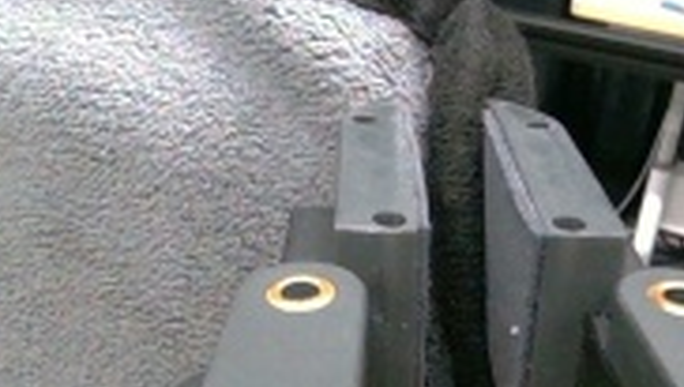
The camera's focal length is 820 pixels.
distance from camera to pixel (219, 279)?
~11.8 centimetres

what is distance of pixel (456, 122) to the camera
~11.1 centimetres

Can you see whether pixel (283, 325) or pixel (54, 9) is farther from the camera?
pixel (54, 9)

Kindly provide the distance between pixel (283, 325) and pixel (54, 9).
~10.0 centimetres

Depth-wise, which is further back, pixel (588, 73) or pixel (212, 302)?
pixel (588, 73)

